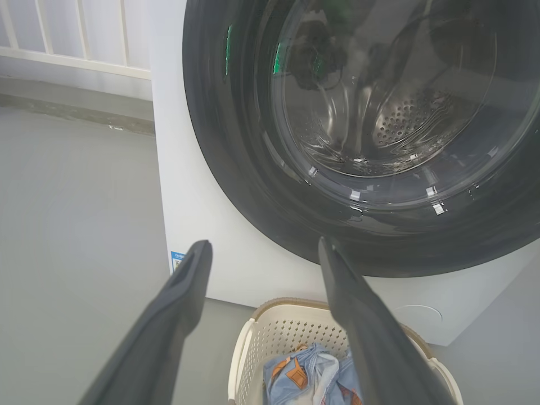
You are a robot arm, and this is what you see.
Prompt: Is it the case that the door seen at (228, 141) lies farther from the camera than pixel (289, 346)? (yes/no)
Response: no

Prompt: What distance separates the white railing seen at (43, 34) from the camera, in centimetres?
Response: 119.3

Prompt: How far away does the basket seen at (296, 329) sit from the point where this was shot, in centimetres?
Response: 47.3

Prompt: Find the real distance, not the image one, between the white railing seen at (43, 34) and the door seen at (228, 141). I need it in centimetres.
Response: 141.0

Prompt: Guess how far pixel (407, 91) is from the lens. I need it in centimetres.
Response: 35.0

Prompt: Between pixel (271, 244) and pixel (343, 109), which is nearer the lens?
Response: pixel (343, 109)

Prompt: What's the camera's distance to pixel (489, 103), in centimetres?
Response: 32.8

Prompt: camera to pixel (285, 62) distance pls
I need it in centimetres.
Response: 33.9

